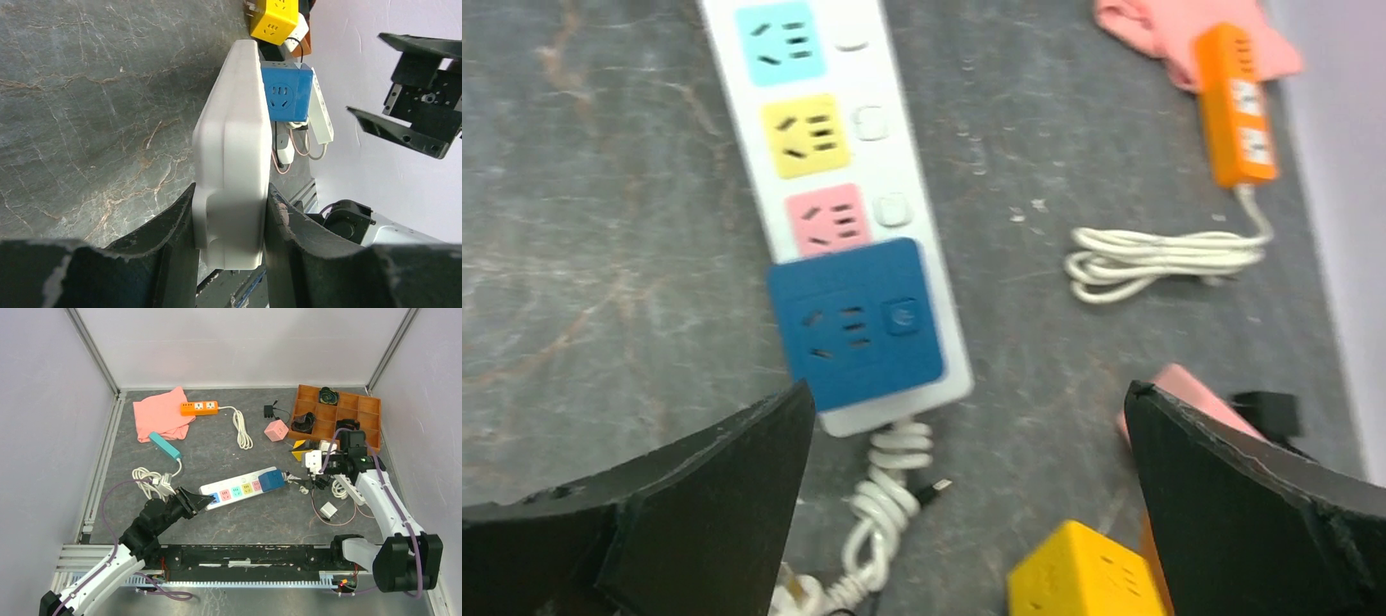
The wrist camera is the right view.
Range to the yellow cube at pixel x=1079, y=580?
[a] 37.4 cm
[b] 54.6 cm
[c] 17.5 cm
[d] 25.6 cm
d
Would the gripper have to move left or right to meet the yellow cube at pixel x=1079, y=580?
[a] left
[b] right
b
